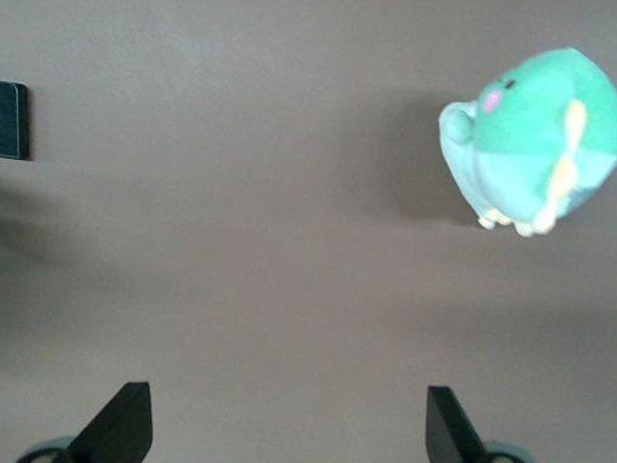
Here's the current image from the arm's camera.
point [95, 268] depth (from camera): 57.5 cm.
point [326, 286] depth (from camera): 54.3 cm.
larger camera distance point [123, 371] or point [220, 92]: Point [123, 371].
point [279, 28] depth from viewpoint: 48.9 cm.
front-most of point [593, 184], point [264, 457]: Point [593, 184].
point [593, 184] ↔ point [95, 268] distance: 53.0 cm.
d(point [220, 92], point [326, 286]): 24.7 cm.
